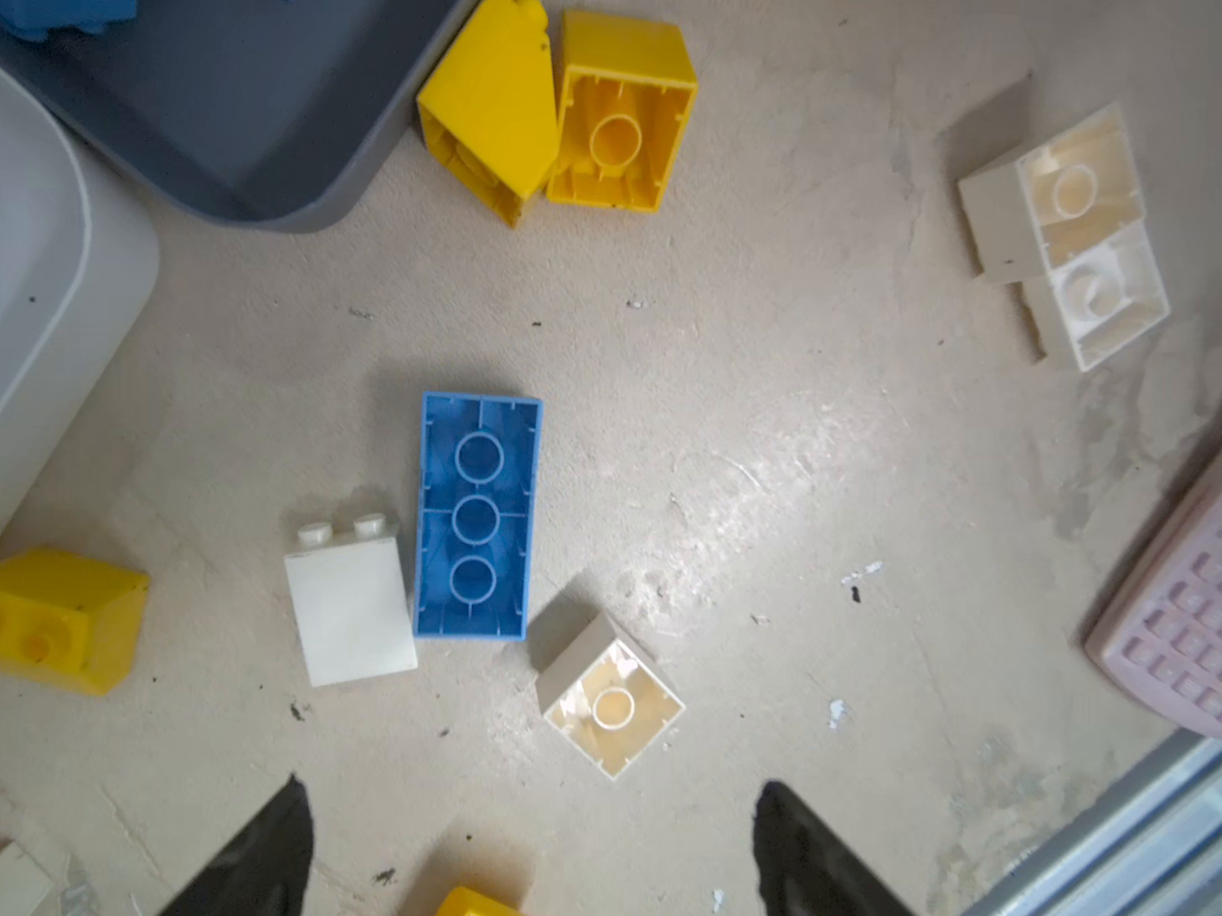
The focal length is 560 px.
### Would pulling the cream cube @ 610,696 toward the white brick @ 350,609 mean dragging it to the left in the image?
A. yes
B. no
A.

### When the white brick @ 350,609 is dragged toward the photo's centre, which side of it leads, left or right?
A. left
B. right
B.

